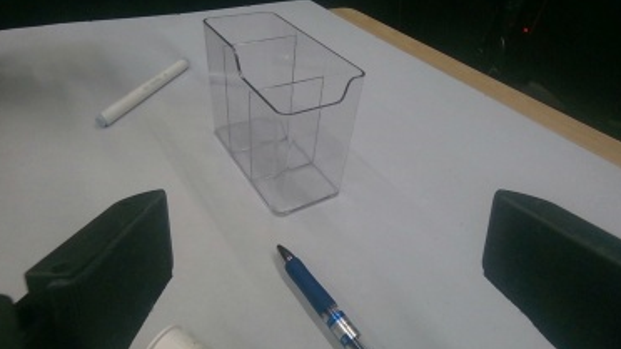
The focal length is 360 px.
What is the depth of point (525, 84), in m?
1.836
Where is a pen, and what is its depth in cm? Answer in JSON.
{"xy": [309, 284], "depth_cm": 21.4}
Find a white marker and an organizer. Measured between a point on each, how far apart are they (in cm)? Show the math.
White marker: pixel (116, 111), depth: about 34.0 cm
Organizer: pixel (304, 94), depth: about 25.6 cm
Offset in the image plane: about 17.4 cm
Depth offset = 34.0 - 25.6 = 8.4 cm
Total distance = sqrt(offset in the image plane^2 + depth offset^2) = sqrt(17.4^2 + 8.4^2) = 19.3 cm
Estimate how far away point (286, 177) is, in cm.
24.2
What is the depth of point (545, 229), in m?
0.076
